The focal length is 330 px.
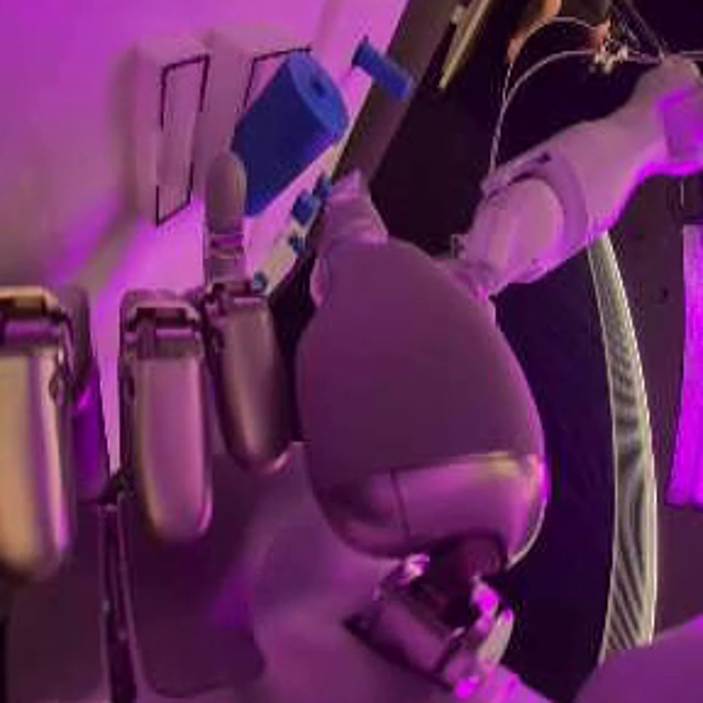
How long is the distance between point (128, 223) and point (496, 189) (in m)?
0.367

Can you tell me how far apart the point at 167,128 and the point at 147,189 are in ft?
0.080

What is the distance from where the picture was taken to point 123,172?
3.43 inches

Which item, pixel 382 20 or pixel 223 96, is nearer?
pixel 223 96

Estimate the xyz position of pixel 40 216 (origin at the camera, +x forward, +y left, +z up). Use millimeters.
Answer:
(65, 92, 28)

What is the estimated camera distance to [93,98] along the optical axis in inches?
2.35

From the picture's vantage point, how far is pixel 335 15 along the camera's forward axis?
140 millimetres

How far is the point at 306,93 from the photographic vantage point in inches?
3.82

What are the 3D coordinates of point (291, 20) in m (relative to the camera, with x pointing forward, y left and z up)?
(0.114, 0.023, 0.119)

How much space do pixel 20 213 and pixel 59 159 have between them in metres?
0.018

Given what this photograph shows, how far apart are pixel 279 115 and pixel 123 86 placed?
0.178 ft

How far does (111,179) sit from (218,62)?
0.164ft

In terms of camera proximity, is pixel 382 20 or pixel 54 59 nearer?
pixel 54 59

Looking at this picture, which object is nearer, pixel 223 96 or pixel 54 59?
pixel 54 59

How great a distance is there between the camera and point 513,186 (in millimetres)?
318

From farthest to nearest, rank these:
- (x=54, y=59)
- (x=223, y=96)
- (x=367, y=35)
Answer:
(x=367, y=35) → (x=223, y=96) → (x=54, y=59)

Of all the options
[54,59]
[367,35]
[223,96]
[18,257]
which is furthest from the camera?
[367,35]

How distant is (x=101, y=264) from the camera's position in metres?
0.104

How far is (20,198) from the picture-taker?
5.5 cm

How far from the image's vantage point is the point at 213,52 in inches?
3.04

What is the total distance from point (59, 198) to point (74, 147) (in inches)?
0.59

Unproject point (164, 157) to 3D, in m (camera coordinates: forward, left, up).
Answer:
(0.088, 0.062, 0.050)

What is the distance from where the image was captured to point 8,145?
44mm
